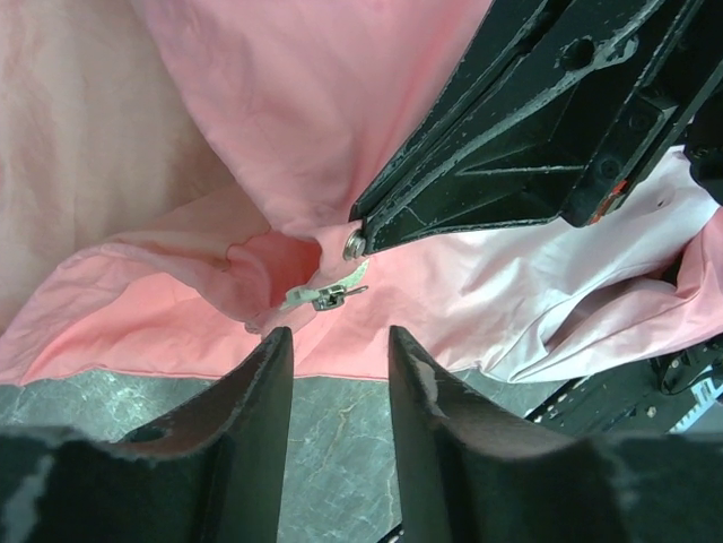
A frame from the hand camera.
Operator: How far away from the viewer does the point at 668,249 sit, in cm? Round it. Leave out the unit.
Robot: 45
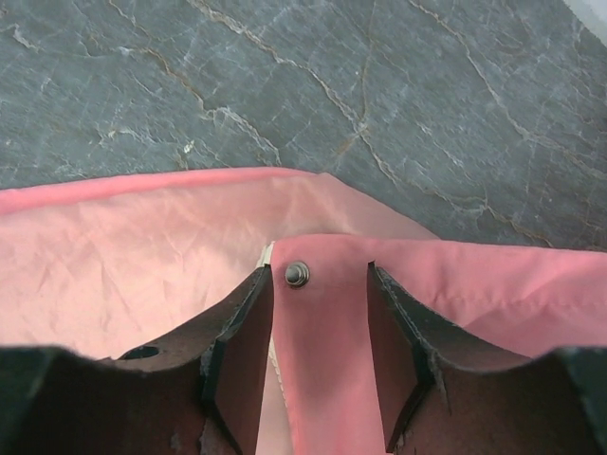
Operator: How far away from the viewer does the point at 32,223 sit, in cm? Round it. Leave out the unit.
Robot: 16
